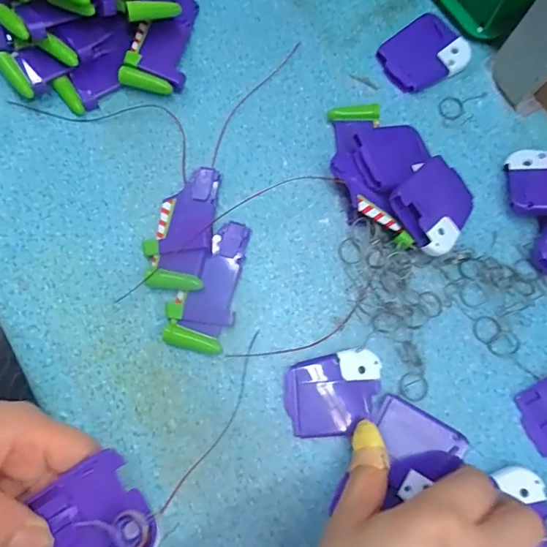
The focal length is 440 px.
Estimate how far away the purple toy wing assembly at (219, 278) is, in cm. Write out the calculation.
Edges: (230, 221), (205, 354)
Actual size ≈ 9.1 cm
Size in pixels = sqrt((230 - 205)^2 + (354 - 221)^2) = 135 px
Distance from the camera = focal length * actual size / size in pixels = 440 * 9.1 / 135 = 29.7 cm
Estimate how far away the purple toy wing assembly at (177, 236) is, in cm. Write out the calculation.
Edges: (199, 168), (182, 291)
Actual size ≈ 8.5 cm
Size in pixels = sqrt((199 - 182)^2 + (291 - 168)^2) = 124 px
Distance from the camera = focal length * actual size / size in pixels = 440 * 8.5 / 124 = 30.2 cm
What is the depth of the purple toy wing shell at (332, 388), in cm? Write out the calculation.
Edges: (283, 390), (380, 389)
Actual size ≈ 6.2 cm
Size in pixels = sqrt((380 - 283)^2 + (390 - 389)^2) = 97 px
Distance from the camera = focal length * actual size / size in pixels = 440 * 6.2 / 97 = 28.1 cm
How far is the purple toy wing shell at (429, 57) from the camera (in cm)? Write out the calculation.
Edges: (390, 80), (455, 32)
Actual size ≈ 6.2 cm
Size in pixels = sqrt((455 - 390)^2 + (80 - 32)^2) = 81 px
Distance from the camera = focal length * actual size / size in pixels = 440 * 6.2 / 81 = 33.7 cm
